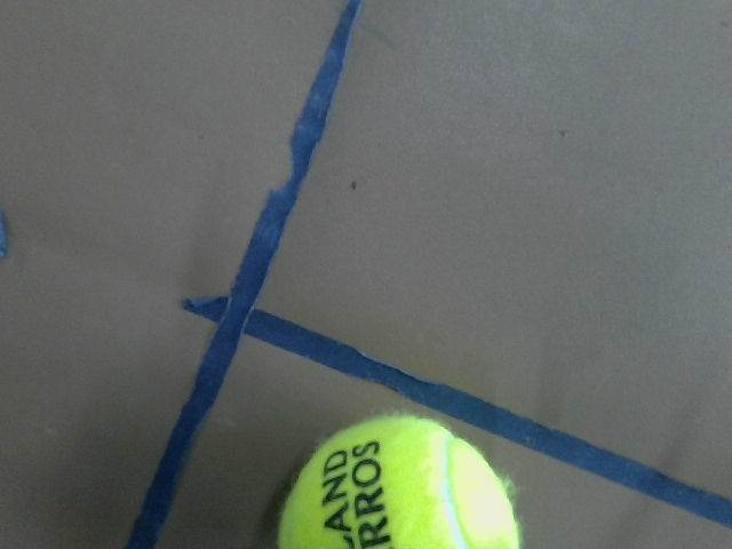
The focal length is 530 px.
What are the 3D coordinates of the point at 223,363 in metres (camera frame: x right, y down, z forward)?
(-0.051, 0.032, 0.188)

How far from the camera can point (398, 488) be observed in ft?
0.44

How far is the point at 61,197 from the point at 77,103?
33mm

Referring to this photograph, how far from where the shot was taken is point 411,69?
182 mm

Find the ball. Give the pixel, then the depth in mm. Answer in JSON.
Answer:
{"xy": [400, 487], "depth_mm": 134}

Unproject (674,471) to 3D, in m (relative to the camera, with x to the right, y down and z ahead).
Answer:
(0.111, 0.072, 0.191)

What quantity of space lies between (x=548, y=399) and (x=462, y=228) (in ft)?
0.23

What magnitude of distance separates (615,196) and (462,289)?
0.204 ft

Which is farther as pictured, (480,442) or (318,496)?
(480,442)

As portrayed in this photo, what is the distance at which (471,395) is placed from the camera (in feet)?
0.62

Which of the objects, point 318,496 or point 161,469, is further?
point 161,469

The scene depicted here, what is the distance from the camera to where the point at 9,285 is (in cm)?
18.6

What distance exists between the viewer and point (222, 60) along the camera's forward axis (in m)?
0.18

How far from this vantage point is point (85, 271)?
0.19 metres

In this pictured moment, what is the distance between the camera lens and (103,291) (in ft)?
0.61

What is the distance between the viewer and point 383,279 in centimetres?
18.6

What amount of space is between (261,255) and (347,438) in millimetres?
70

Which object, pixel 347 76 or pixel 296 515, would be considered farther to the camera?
pixel 347 76
